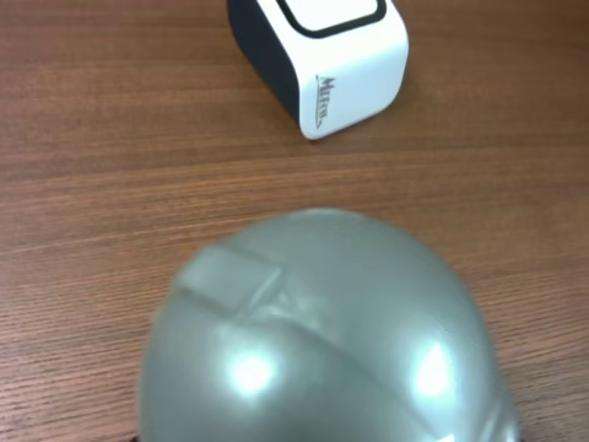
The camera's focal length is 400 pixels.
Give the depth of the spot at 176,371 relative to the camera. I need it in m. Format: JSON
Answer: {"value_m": 0.190}
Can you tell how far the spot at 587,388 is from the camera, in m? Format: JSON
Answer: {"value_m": 0.207}
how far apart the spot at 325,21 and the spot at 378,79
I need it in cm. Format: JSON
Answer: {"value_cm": 5.2}
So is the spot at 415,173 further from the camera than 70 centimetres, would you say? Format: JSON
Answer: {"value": false}
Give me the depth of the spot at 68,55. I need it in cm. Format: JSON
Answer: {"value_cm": 30.2}
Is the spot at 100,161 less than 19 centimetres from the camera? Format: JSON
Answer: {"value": false}
